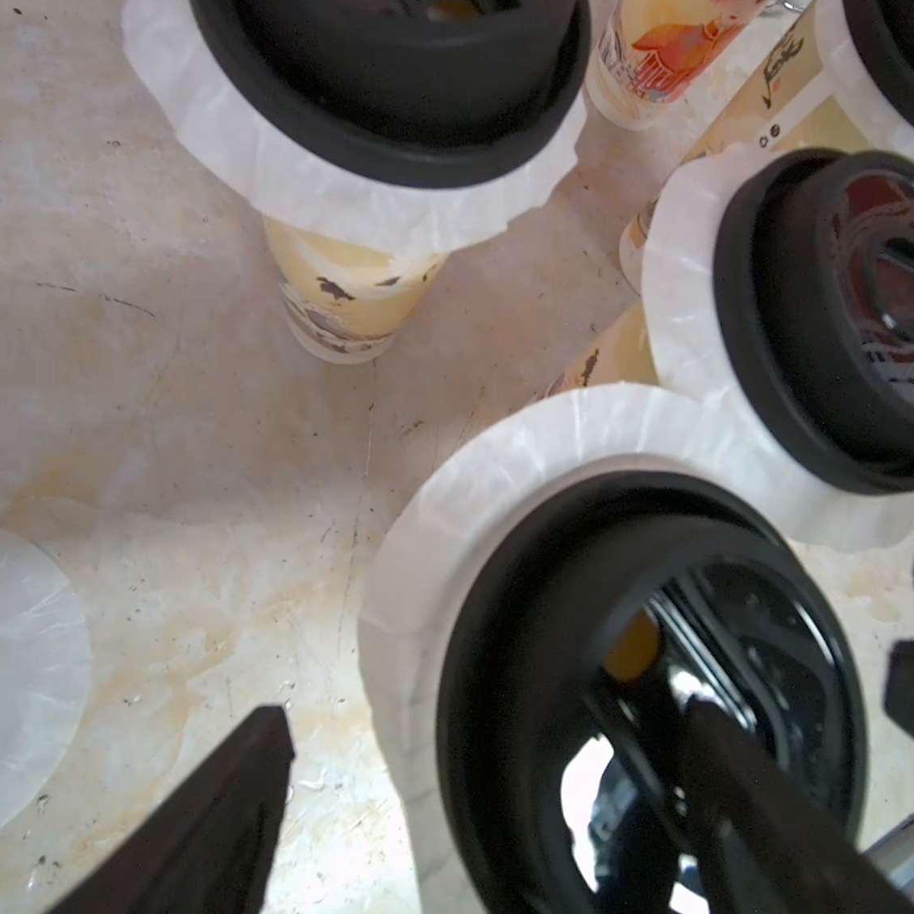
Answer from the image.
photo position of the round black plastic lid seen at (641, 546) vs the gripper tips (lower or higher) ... higher
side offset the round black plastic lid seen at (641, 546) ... right: 2.8 centimetres
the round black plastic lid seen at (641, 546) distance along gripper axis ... 1.4 centimetres
